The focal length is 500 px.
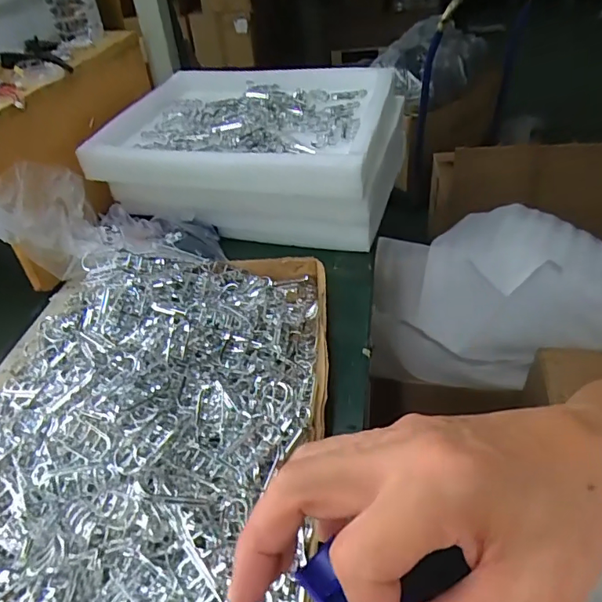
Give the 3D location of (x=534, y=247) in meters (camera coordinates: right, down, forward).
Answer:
(0.508, -0.117, 1.083)

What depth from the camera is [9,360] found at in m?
0.536

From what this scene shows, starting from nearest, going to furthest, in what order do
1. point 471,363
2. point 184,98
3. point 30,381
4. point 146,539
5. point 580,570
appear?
point 580,570
point 146,539
point 30,381
point 184,98
point 471,363

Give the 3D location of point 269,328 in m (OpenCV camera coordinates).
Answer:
(-0.032, 0.027, 0.499)

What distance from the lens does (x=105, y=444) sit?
34.8 centimetres

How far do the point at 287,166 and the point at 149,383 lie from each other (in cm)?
29.1

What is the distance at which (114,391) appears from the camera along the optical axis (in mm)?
381

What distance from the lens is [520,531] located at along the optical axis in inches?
6.82

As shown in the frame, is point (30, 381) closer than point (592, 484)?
No

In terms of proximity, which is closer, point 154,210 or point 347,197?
point 347,197

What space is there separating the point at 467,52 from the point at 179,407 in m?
2.244

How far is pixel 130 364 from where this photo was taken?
400 mm

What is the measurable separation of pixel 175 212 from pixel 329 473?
1.756ft

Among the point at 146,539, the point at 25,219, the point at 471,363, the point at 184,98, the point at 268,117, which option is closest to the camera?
the point at 146,539

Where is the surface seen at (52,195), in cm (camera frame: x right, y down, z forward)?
(-28.8, -12.3, 58.0)

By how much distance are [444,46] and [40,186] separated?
6.652 ft

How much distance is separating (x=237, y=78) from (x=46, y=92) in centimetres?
31.3

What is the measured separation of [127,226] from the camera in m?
0.643

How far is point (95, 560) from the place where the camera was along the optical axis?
0.303 m

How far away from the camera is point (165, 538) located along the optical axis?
31.0 centimetres

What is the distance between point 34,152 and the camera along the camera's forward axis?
55.7 cm

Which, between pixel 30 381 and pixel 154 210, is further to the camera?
pixel 154 210

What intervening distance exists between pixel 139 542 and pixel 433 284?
30.47 inches
